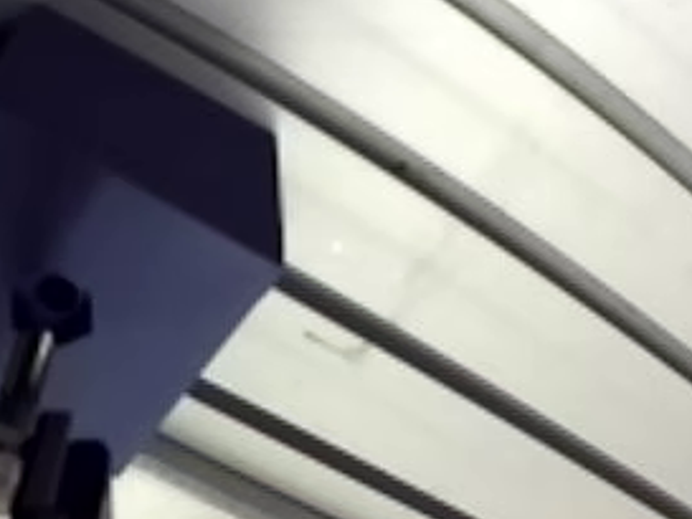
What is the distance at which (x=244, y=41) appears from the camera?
25.1 cm

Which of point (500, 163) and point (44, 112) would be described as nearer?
point (44, 112)

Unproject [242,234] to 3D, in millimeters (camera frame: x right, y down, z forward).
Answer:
(-22, -5, 206)

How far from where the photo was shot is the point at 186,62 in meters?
0.252

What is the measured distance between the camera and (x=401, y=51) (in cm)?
25.6

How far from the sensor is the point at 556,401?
12.64 inches

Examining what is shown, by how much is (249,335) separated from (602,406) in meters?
0.124

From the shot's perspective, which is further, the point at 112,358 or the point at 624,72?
the point at 624,72

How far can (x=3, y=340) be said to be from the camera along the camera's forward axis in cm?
21.0

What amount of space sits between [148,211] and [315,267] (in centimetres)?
9.7

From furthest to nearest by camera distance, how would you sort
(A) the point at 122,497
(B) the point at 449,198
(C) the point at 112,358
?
(A) the point at 122,497
(B) the point at 449,198
(C) the point at 112,358

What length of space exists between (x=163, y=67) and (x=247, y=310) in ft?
0.261

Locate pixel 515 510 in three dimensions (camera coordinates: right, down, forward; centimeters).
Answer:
(6.4, 9.0, 34.7)

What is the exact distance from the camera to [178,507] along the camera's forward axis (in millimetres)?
319

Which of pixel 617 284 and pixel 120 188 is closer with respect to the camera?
pixel 120 188

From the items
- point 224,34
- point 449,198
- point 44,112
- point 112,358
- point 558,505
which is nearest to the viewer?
point 44,112

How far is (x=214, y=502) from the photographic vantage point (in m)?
0.320

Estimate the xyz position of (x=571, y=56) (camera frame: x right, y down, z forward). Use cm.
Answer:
(6.5, -5.8, 26.8)

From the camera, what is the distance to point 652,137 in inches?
11.13

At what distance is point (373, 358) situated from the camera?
0.306m

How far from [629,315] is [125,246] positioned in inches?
7.20

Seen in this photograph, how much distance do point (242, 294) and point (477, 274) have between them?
4.14 inches

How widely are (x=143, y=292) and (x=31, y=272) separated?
25 mm
